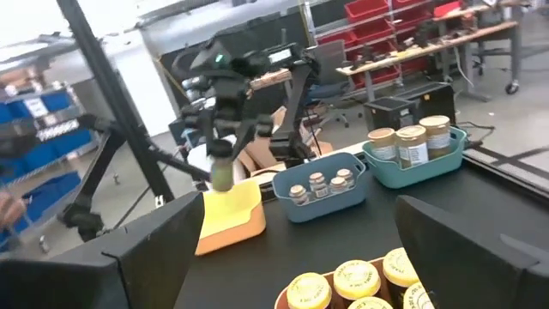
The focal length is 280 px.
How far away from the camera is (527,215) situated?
1.469ft

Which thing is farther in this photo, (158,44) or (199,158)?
(158,44)

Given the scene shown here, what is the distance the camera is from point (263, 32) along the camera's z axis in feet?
13.425

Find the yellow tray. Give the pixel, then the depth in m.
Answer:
(227, 215), 0.713 m

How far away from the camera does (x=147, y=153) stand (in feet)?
2.267

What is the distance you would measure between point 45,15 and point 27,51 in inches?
21.77

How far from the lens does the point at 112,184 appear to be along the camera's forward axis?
4.206m

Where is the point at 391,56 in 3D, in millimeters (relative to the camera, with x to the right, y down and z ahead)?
(1402, -1200, 3332)

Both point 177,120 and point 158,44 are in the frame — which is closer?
point 177,120

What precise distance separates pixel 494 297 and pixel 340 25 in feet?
13.780

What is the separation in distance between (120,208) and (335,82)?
3138mm

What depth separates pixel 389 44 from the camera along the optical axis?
3.605 m

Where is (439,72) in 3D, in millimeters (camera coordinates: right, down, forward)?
(2228, -1128, 3735)

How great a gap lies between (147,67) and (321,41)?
2.947 m

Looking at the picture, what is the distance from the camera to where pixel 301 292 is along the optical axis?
30.8 cm

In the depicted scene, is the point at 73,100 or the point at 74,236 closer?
the point at 74,236

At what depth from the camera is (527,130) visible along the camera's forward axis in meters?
2.340

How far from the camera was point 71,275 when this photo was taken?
0.046 m
